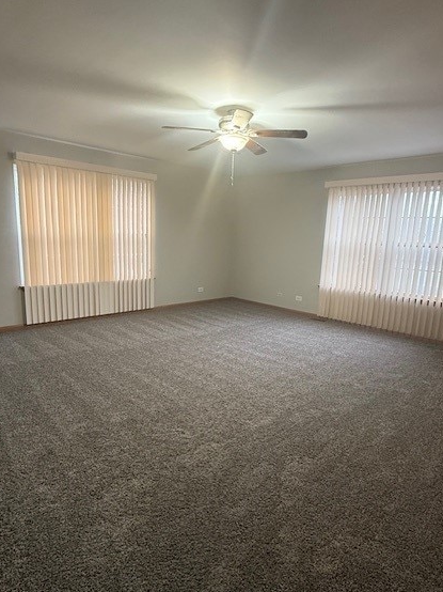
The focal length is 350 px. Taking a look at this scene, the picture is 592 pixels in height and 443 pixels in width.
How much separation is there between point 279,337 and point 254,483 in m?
3.04

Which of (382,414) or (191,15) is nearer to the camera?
(191,15)

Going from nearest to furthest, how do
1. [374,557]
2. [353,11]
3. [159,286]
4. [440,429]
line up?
[374,557] < [353,11] < [440,429] < [159,286]

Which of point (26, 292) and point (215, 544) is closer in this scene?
point (215, 544)

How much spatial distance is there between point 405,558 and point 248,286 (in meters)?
6.05

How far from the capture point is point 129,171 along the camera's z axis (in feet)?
18.5

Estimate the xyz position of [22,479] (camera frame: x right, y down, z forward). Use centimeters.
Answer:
(-112, 103, 196)

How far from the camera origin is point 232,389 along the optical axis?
3178 mm

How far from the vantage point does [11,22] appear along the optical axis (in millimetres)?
2157

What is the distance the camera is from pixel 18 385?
123 inches

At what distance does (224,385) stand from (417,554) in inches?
76.2

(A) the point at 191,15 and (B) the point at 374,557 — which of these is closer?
(B) the point at 374,557

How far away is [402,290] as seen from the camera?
5.10m

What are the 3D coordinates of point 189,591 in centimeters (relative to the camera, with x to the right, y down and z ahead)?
(-13, 116, 135)

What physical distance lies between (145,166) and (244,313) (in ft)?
9.87

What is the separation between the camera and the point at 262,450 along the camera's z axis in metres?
2.31

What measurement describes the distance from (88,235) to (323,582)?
5.07m

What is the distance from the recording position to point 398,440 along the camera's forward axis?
2.47 metres

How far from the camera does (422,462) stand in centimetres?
224

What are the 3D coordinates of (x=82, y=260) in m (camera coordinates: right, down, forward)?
(-2.09, -0.53, 5.34)

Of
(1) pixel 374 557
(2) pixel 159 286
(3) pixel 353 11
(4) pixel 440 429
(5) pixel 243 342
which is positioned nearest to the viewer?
(1) pixel 374 557

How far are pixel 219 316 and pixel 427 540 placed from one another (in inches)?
179

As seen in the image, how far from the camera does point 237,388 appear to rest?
10.5 feet
